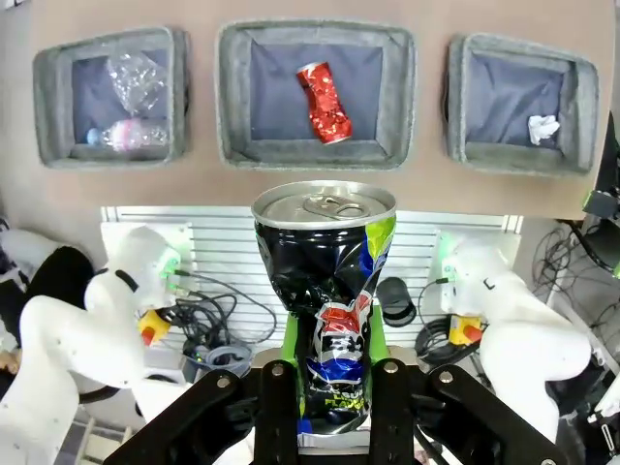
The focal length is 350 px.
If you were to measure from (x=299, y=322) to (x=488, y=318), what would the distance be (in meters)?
0.650

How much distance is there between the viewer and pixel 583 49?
47.0 centimetres

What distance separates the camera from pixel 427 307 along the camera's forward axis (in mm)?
884

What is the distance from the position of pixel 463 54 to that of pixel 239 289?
706 millimetres

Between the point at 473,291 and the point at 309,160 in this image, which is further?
the point at 473,291

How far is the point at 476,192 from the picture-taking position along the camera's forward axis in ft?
1.993

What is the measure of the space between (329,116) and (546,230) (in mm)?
1637

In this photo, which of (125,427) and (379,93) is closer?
(379,93)

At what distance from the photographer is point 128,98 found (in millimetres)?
475

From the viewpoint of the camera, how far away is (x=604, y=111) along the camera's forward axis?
0.522 m

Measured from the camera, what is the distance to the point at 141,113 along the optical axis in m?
0.513

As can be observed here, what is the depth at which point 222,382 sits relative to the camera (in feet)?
0.343

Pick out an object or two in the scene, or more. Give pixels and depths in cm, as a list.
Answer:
- crushed dark printed can (324, 281): 11.3 cm

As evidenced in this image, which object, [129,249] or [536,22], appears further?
[129,249]

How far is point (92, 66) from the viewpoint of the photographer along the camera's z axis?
1.591ft

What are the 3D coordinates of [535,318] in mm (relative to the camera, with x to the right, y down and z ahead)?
(403, 146, 540)

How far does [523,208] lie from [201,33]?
67.7cm

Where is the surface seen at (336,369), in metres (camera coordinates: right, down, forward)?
(0.008, 0.049, 0.124)
